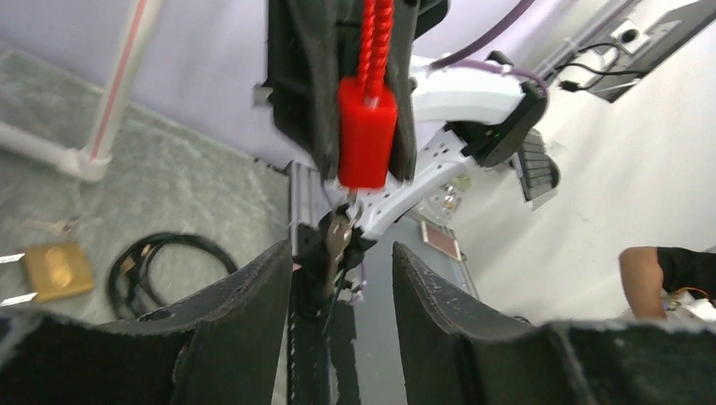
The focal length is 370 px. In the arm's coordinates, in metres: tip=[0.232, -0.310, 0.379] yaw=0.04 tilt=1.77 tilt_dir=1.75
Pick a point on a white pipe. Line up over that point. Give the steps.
White pipe: pixel (125, 54)
Where the gripper would land: (342, 247)
Error right in the image: about -0.198 m
Error up in the image: about 0.284 m
Image right, in the arm's axes = (cos(yaw), sin(yaw)) = (cos(0.04), sin(0.04)) = (0.999, 0.040)
Image up, in the arm's axes = (-sin(yaw), cos(yaw)) = (-0.040, 0.999)
Move = error right * image right + error up * image up = -0.198 * (0.999, 0.040) + 0.284 * (-0.040, 0.999) = (-0.209, 0.276) m
Target = tip + move = (0.232, -0.310) + (-0.209, 0.276) = (0.023, -0.034) m
Distance to move = sqrt((-0.209)^2 + 0.276^2) = 0.346 m
Lined up to begin with (within 0.02 m)? 0.346 >= 0.02, so no
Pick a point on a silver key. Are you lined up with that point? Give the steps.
Silver key: pixel (339, 235)
Where the gripper would land: (342, 247)
Error right in the image: about 0.130 m
Error up in the image: about 0.304 m
Image right, in the arm's axes = (cos(yaw), sin(yaw)) = (cos(0.04), sin(0.04)) = (0.999, 0.040)
Image up, in the arm's axes = (-sin(yaw), cos(yaw)) = (-0.040, 0.999)
Move = error right * image right + error up * image up = 0.130 * (0.999, 0.040) + 0.304 * (-0.040, 0.999) = (0.118, 0.309) m
Target = tip + move = (0.232, -0.310) + (0.118, 0.309) = (0.350, -0.001) m
Distance to move = sqrt(0.118^2 + 0.309^2) = 0.331 m
Lined up (within 0.02 m)? 0.331 >= 0.02, so no
